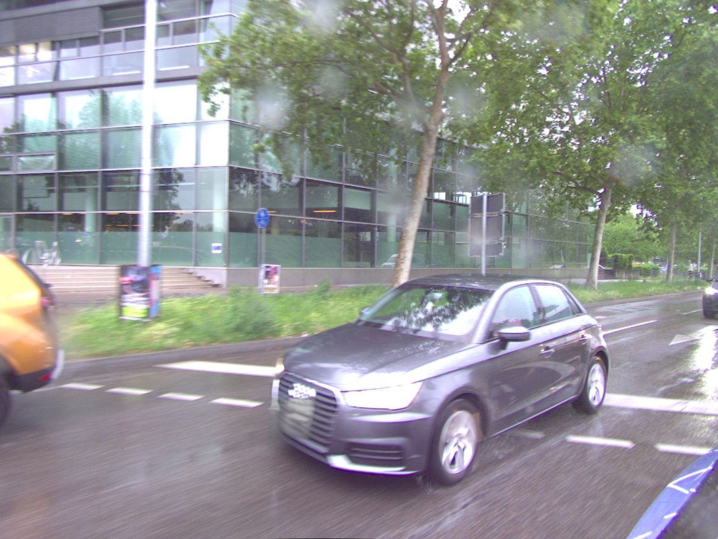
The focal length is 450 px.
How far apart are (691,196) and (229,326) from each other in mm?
36037

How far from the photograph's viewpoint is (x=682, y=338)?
9.88 meters

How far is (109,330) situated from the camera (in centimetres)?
705

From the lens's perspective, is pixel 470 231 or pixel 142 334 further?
pixel 470 231

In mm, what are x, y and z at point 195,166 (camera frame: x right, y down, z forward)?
(-7410, -4472, 19671)

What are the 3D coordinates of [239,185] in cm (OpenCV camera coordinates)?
(-728, -490, 2660)

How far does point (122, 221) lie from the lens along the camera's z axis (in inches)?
1879

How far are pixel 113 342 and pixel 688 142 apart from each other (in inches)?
1116

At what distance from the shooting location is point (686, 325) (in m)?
12.2

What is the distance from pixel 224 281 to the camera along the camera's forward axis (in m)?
19.5

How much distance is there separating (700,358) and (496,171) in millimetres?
16563

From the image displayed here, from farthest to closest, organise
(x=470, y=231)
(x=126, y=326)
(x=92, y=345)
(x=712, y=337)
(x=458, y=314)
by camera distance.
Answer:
(x=470, y=231) → (x=712, y=337) → (x=126, y=326) → (x=92, y=345) → (x=458, y=314)

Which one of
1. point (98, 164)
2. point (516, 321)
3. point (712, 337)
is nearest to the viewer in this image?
point (516, 321)

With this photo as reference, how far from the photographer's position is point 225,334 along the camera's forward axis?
25.0 feet

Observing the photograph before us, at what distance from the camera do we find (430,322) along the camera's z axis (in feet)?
17.2

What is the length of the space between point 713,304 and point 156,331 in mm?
15737

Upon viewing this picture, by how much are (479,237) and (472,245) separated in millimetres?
389

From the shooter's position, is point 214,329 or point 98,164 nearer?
point 214,329

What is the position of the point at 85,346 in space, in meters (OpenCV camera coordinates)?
(-4.03, 1.09, 6.29)

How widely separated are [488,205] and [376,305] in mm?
13457

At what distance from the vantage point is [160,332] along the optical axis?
7096 millimetres

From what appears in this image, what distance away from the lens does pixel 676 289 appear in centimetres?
2806

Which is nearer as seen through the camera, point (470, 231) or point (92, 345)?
point (92, 345)
